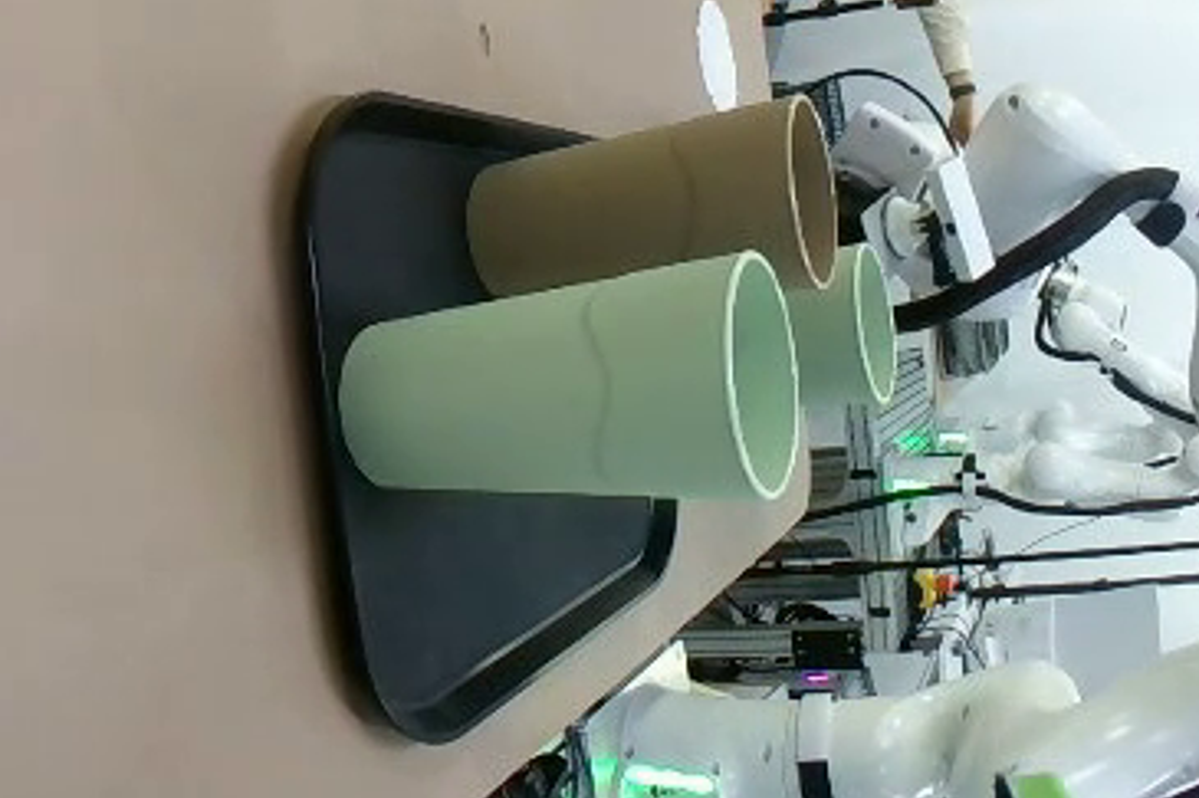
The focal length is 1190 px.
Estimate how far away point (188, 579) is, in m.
0.353
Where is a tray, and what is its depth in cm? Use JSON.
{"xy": [464, 589], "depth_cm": 50.8}
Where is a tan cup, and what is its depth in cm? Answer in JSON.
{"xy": [734, 178], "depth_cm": 48.4}
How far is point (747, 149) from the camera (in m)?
0.484
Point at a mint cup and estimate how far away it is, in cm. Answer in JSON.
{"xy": [645, 382], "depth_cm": 38.5}
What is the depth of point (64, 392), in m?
0.310
